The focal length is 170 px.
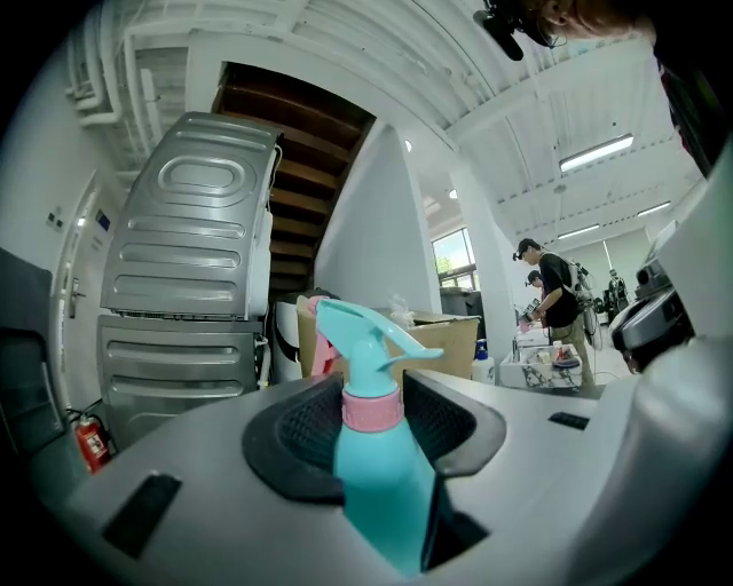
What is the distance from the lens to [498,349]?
1.280 m

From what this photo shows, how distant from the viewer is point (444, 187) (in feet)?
7.290

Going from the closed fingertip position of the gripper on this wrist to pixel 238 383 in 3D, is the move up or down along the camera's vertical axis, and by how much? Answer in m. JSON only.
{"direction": "down", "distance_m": 0.211}

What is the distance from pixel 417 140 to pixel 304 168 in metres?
1.111

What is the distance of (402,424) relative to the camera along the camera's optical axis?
0.251 ft

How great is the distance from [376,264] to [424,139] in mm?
1329

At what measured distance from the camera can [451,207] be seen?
8.881ft

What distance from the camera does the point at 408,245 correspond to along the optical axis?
41.40 inches

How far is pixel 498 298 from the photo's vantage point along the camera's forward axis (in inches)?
51.83

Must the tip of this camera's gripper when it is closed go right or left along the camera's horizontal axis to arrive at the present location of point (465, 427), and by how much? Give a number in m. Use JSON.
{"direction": "right", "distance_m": 0.027}

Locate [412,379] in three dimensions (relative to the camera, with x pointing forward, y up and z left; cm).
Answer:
(8.4, -4.7, -2.4)

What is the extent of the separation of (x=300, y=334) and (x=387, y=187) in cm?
122.8

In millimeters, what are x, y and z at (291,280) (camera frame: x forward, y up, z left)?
(2362, 139, 1103)

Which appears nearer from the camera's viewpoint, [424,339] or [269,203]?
[424,339]

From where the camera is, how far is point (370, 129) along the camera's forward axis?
1.240 metres

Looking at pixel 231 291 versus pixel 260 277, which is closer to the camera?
pixel 231 291

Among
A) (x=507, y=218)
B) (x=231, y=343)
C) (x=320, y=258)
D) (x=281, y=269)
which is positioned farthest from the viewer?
(x=507, y=218)

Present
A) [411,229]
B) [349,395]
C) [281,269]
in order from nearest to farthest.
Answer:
[349,395] → [411,229] → [281,269]

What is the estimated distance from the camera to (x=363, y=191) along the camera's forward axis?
152.4 cm

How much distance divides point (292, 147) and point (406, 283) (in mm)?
1495

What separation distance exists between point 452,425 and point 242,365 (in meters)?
0.549

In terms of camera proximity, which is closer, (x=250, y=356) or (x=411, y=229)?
(x=250, y=356)

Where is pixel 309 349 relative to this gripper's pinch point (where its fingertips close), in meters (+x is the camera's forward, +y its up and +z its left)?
(0.461, -0.154, 0.213)

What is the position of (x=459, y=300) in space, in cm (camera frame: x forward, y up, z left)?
(136.2, -8.4, -77.6)

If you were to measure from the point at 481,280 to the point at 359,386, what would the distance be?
5.720 feet

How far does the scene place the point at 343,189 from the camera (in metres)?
1.659

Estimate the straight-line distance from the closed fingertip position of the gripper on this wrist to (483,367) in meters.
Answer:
0.454
